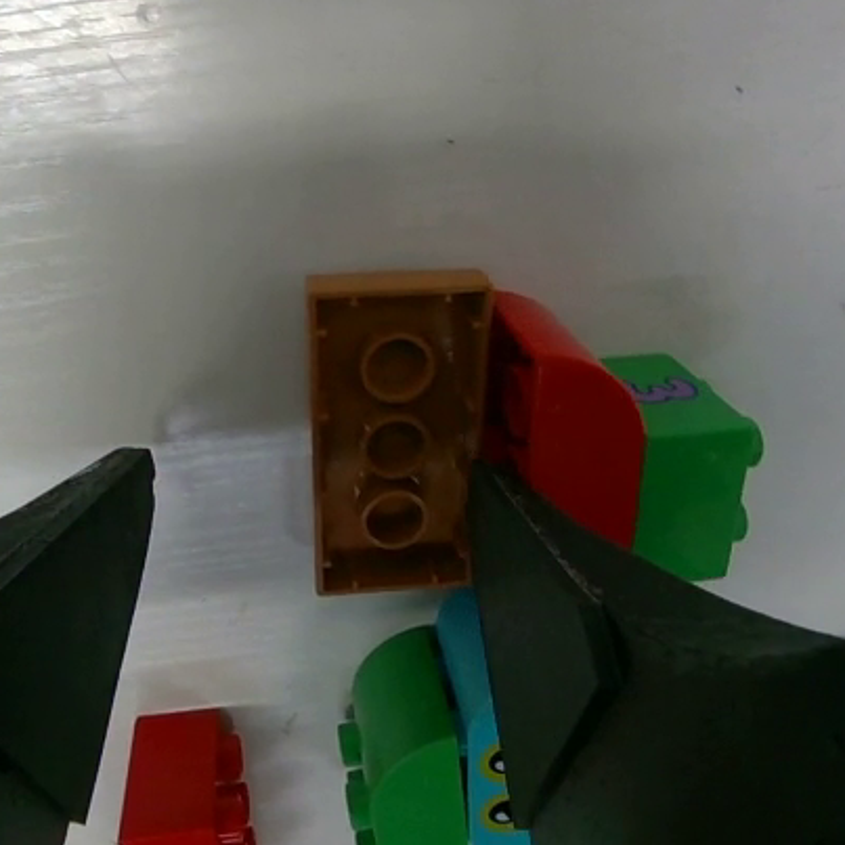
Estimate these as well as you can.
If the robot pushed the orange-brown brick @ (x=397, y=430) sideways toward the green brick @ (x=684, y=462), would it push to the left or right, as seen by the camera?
right

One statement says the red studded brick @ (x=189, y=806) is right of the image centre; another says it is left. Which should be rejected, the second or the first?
the first

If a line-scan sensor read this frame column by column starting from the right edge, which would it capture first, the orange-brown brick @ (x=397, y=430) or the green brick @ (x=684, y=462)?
the green brick

